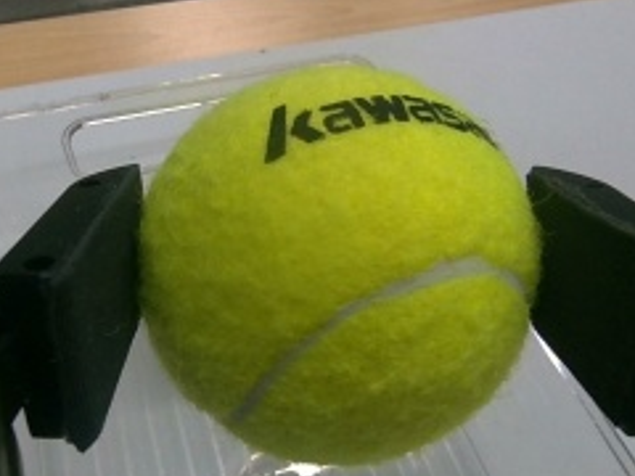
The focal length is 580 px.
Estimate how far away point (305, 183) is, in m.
0.07
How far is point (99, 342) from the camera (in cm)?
8.0
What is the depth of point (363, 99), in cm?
7.4
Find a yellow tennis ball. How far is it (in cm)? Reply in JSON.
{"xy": [337, 268], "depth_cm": 6.6}
